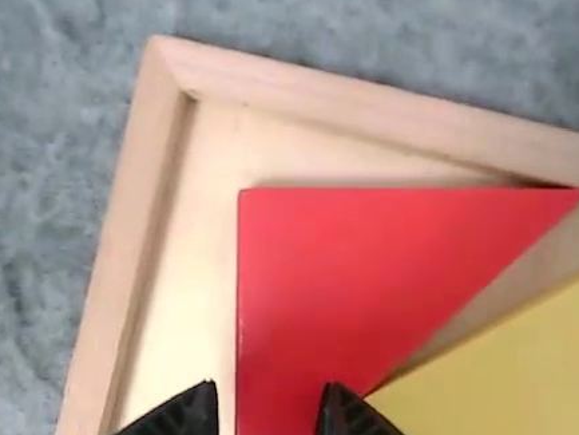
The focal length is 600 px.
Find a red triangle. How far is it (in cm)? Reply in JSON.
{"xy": [353, 275], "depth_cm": 12.5}
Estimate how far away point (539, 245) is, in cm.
12.5
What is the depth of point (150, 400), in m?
0.14
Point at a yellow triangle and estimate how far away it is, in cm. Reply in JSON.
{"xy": [508, 411], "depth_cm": 12.7}
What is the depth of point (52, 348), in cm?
14.1
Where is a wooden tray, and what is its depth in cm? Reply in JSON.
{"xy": [222, 121], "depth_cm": 13.1}
